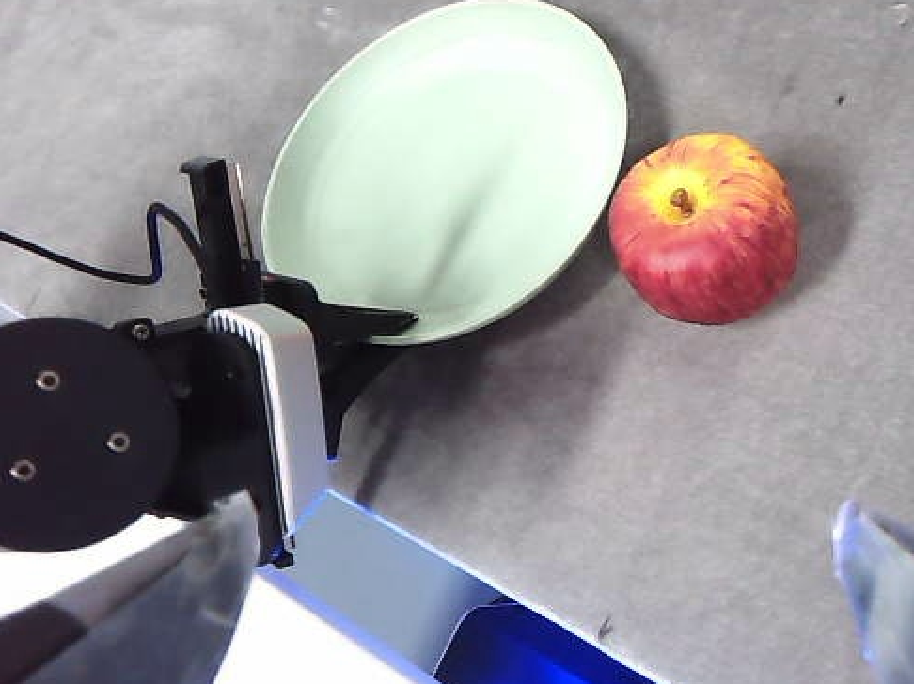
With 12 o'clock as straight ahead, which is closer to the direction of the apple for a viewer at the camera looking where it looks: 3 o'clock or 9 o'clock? 3 o'clock
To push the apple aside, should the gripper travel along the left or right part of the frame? right
